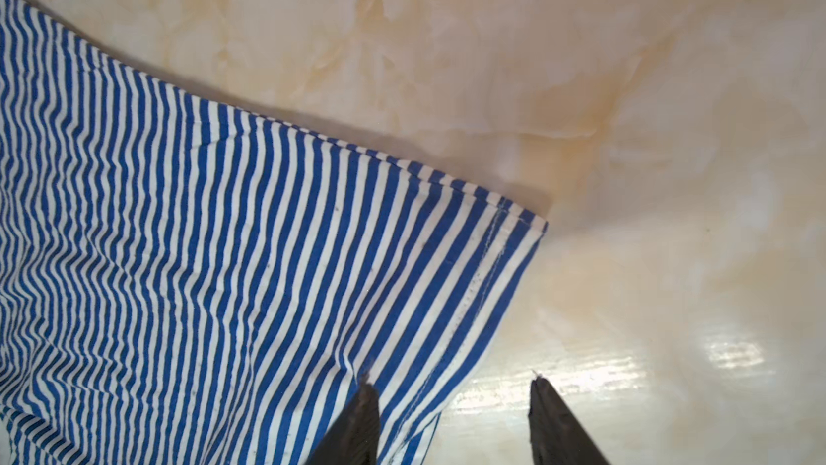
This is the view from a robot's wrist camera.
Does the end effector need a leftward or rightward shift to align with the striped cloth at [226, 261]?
I'd say left.

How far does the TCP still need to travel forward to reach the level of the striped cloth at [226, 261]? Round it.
The striped cloth at [226, 261] is 4 inches ahead.

